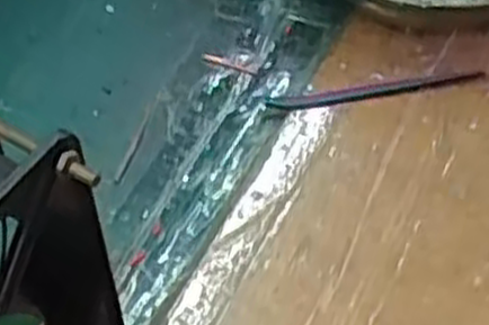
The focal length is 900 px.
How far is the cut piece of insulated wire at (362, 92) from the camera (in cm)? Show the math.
Edges: (266, 106), (485, 76)
True size: about 9.4 cm
Apparent size = sqrt((485 - 266)^2 + (106 - 76)^2) = 221 px
Distance = focal length * true size / apparent size = 900 * 9.4 / 221 = 38.3 cm
